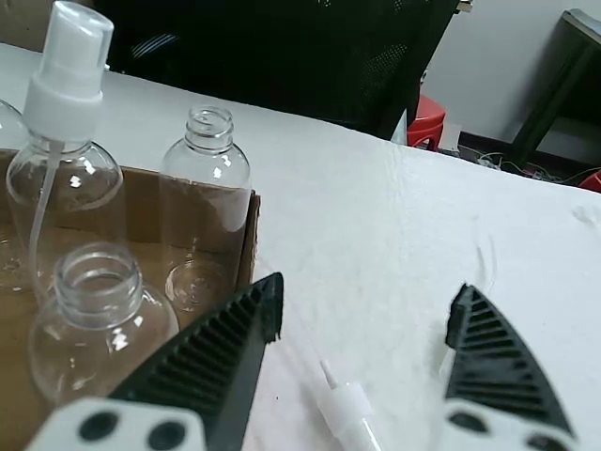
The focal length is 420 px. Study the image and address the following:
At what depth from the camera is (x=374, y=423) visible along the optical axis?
208mm

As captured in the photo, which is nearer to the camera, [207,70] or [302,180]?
[302,180]

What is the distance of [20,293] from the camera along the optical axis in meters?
0.216

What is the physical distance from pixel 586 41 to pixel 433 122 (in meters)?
0.749

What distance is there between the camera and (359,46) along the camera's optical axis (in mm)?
490

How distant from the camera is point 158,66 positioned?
1.813 ft

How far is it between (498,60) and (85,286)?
190.2cm

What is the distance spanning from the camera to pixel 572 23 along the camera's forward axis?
1.527 m

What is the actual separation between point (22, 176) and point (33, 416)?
10.2 centimetres

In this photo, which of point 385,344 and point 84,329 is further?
point 385,344

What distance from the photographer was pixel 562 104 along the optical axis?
164.4 centimetres

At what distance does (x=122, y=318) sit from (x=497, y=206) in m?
0.350

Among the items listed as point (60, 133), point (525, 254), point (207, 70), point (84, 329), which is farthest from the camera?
point (207, 70)

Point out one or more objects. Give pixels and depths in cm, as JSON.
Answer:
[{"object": "uncapped bottles", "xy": [99, 318], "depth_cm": 10.4}, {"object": "box wall", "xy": [141, 211], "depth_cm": 24.4}]

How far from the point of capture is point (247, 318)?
99 mm

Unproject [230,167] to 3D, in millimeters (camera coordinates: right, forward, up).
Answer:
(-33, 179, 25)

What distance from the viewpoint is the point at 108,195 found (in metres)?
0.174

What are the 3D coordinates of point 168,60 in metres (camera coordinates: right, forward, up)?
(-0.179, 0.540, 0.210)
